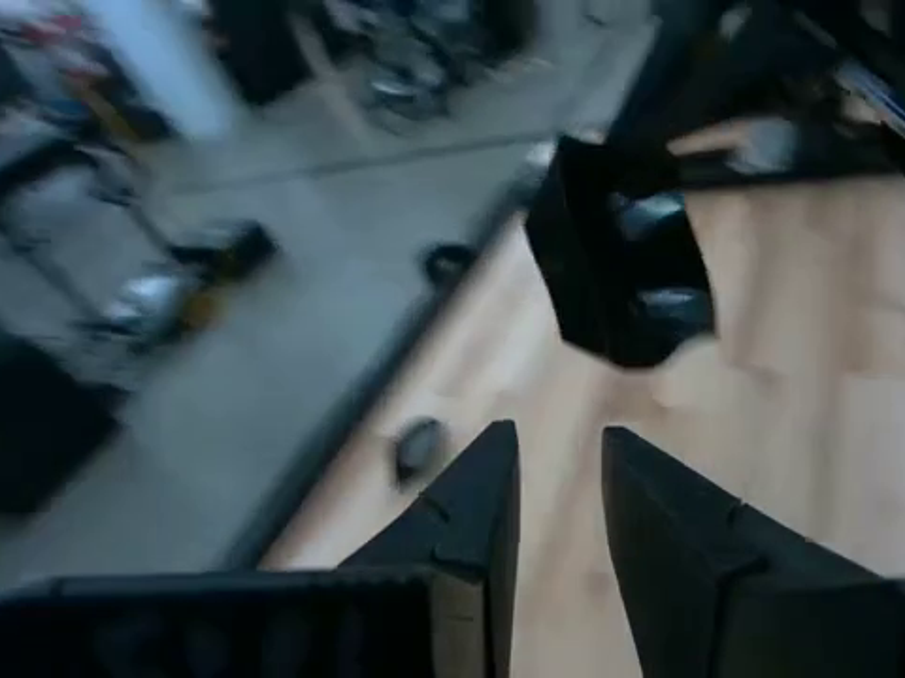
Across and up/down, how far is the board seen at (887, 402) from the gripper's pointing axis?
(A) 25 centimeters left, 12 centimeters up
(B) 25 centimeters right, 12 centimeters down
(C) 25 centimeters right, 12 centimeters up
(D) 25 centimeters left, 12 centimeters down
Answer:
B
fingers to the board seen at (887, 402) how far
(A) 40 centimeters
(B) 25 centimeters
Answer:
A
